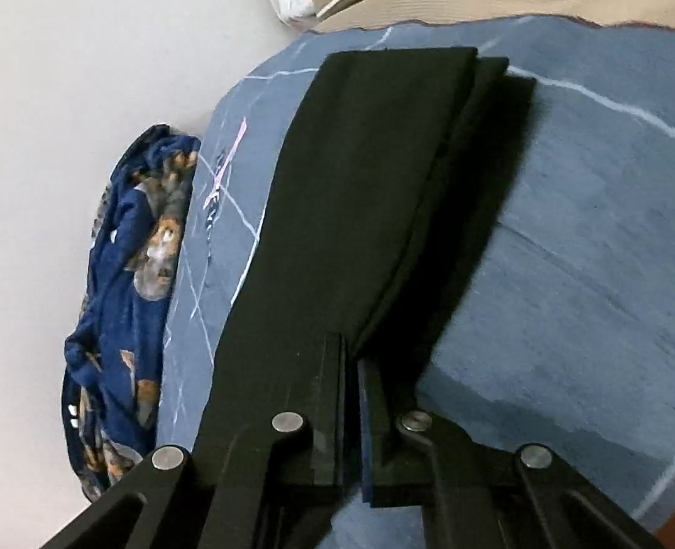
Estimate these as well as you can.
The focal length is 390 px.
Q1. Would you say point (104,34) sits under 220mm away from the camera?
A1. no

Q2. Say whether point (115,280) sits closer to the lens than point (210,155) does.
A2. no

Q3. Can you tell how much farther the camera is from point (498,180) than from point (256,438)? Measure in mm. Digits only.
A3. 37

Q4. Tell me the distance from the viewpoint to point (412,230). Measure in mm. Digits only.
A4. 117

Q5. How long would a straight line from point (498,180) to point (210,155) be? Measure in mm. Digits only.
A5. 402

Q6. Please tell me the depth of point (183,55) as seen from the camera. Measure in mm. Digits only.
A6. 486

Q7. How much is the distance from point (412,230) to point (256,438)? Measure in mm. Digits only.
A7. 75

